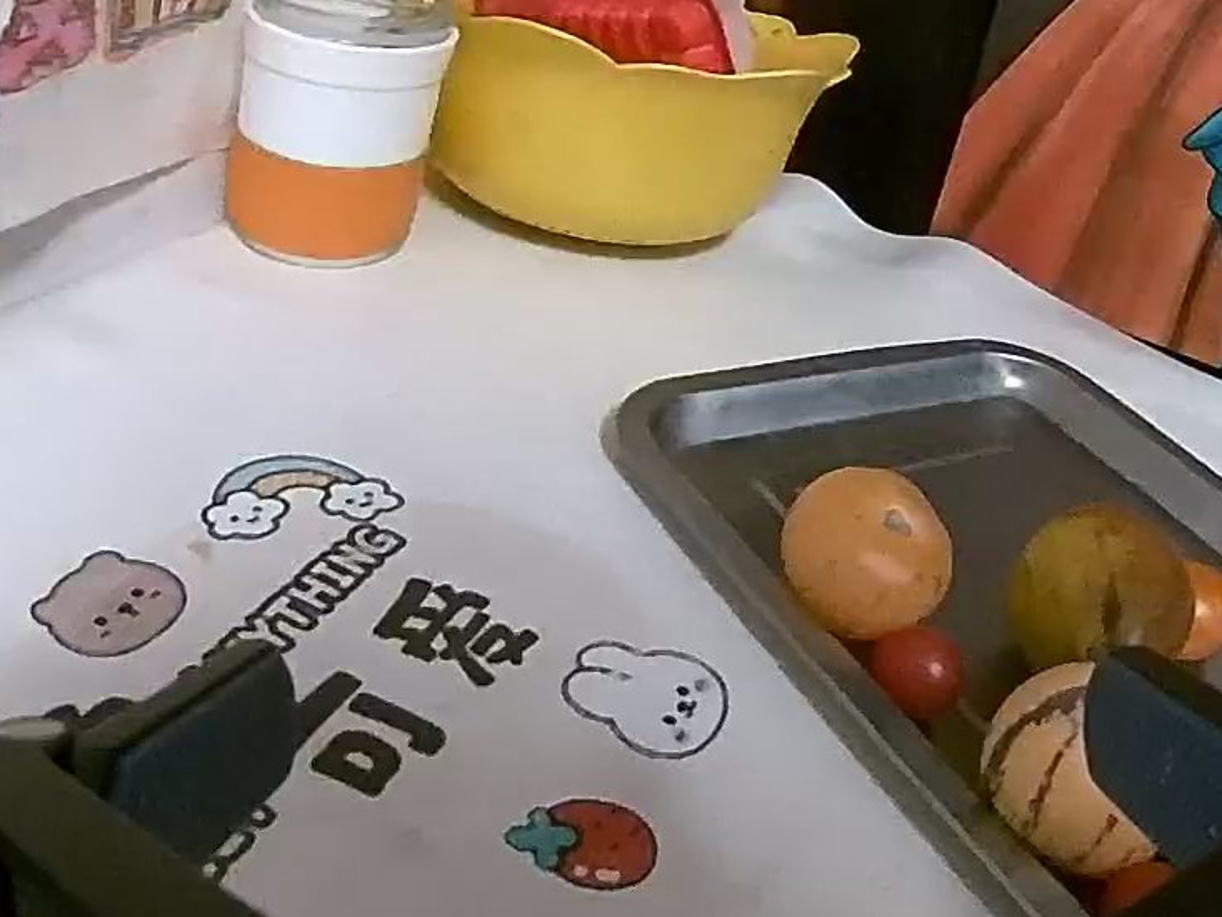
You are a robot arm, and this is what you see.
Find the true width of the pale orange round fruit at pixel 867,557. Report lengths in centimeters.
My estimate is 4.4 centimeters.
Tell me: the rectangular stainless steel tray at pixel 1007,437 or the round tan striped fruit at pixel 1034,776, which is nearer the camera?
Closer: the round tan striped fruit
